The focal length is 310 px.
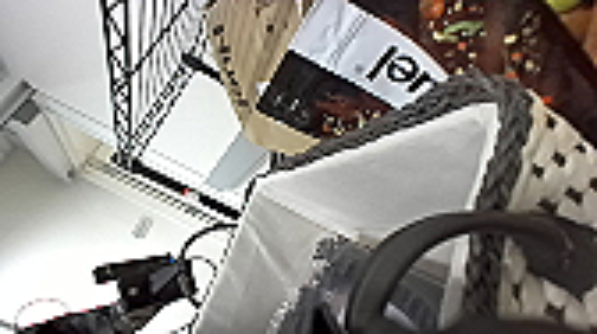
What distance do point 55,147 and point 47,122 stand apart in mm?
301

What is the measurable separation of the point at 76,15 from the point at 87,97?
19.90 inches

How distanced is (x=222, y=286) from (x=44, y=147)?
2031 mm

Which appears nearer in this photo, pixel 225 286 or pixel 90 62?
pixel 225 286

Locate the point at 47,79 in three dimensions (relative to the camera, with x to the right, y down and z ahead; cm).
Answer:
(-101.6, -37.6, 129.5)

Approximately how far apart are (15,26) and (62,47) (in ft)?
0.557

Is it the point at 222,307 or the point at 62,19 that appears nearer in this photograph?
the point at 222,307

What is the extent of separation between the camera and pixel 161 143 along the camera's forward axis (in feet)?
4.660

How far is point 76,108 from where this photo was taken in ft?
4.736

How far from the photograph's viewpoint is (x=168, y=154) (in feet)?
4.923

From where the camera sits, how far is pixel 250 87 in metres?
0.504

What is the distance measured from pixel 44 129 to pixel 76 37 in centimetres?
105.5

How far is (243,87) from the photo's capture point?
0.530 m

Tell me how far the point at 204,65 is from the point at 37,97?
120.2 cm

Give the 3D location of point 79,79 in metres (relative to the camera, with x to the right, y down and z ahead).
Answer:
(-0.813, -0.346, 1.195)

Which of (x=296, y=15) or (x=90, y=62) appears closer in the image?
(x=296, y=15)

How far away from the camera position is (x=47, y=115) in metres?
1.648

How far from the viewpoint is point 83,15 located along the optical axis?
34.29 inches

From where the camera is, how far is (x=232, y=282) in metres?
0.395

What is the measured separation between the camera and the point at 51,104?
4.826ft

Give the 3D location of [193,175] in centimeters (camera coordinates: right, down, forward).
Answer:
(-49.4, 3.3, 159.5)
